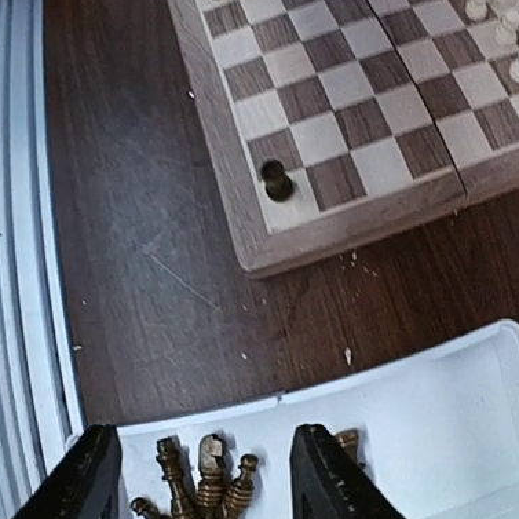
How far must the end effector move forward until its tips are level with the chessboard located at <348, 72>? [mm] 239mm
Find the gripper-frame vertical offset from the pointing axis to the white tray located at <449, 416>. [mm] Down by 119mm
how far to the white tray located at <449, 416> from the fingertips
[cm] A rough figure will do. 21cm
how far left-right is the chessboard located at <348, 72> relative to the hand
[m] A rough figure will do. Right by 0.10m
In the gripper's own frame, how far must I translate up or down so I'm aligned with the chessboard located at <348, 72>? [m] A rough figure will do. Up by 0.05m
